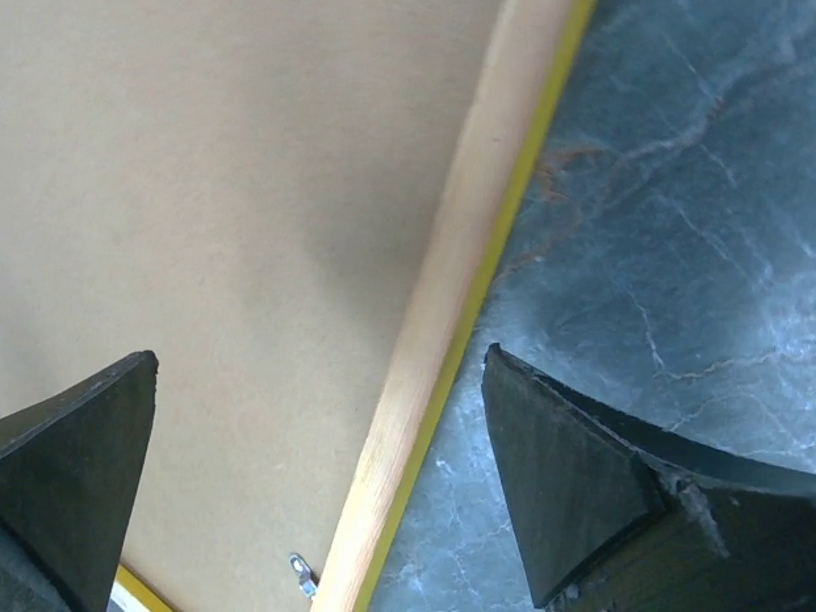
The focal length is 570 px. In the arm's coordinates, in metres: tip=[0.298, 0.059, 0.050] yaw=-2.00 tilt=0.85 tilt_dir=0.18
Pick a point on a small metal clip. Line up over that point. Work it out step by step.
Small metal clip: at (309, 582)
Going straight down, the gripper lands at: (386, 327)
Offset right in the image ≈ -0.030 m
Offset up in the image ≈ -0.107 m
Image right, in the arm's axes = (cos(yaw), sin(yaw)) = (cos(-2.00), sin(-2.00)) = (-0.416, -0.909)
Image up, in the arm's axes = (-sin(yaw), cos(yaw)) = (0.909, -0.416)
Move = offset right · image right + offset up · image up = -0.030 · (-0.416, -0.909) + (-0.107) · (0.909, -0.416) = (-0.085, 0.072) m
Target = tip + move = (0.298, 0.059) + (-0.085, 0.072) = (0.213, 0.131) m
Length of the move = √((-0.085)² + 0.072²) = 0.111 m
Lined up before the move (within 0.02 m)? 0.111 ≥ 0.02, so no
